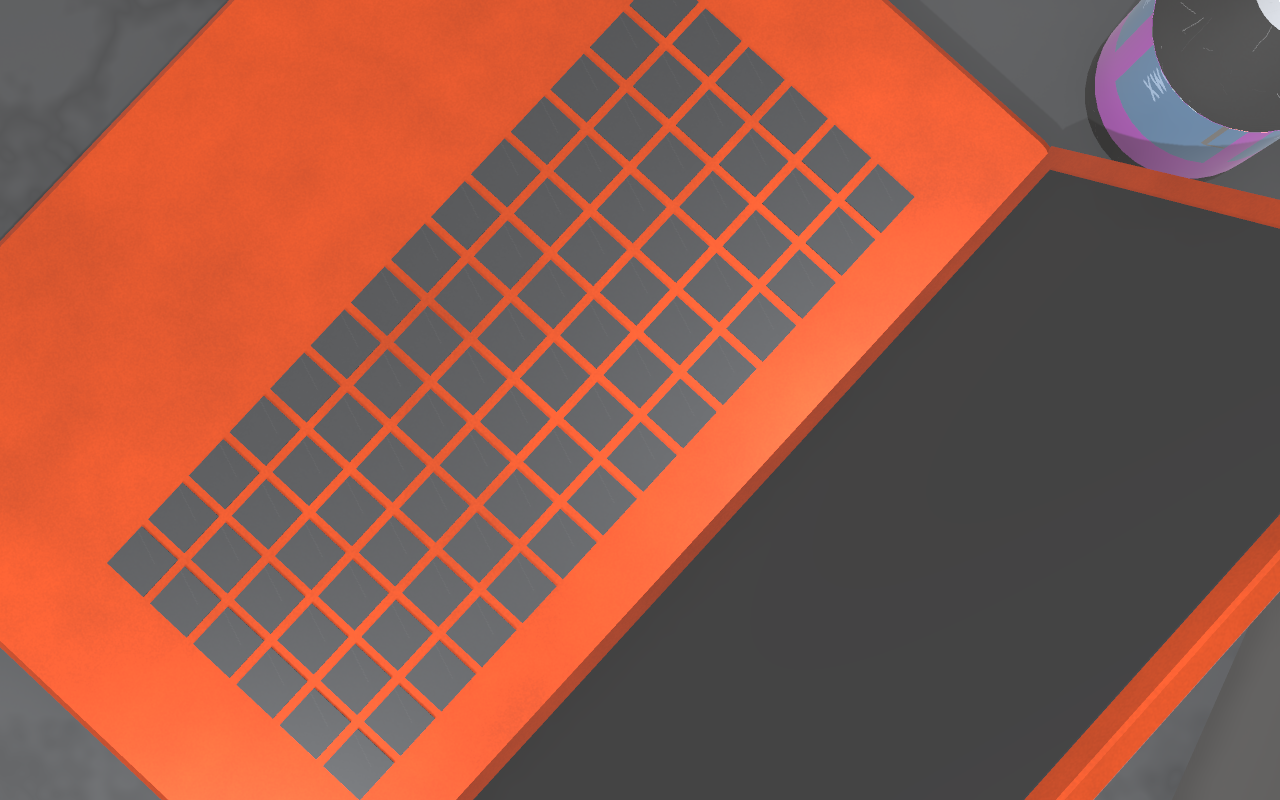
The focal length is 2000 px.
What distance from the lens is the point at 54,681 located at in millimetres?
639

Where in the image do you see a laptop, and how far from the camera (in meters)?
[624,416], 0.644 meters

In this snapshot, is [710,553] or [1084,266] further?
[710,553]

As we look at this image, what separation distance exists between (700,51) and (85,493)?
245 mm

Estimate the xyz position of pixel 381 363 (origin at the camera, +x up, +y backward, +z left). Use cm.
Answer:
(1.2, -64.6, 8.3)

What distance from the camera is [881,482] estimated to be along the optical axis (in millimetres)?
587

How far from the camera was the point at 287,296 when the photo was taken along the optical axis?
64.8cm

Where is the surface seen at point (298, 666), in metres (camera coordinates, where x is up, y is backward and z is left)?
(-0.085, -0.640, 0.109)

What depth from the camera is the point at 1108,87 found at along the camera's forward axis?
63.3 centimetres

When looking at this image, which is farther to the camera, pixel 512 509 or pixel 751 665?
pixel 512 509

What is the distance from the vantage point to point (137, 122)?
0.652 meters

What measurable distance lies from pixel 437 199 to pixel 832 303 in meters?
0.133

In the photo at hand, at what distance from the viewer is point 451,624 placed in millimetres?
641

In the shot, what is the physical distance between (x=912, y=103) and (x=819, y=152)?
0.035 metres

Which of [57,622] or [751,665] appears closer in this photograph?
[751,665]

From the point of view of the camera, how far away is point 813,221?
65.0 cm

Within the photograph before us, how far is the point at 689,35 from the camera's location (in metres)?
0.653

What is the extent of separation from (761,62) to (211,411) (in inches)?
8.31
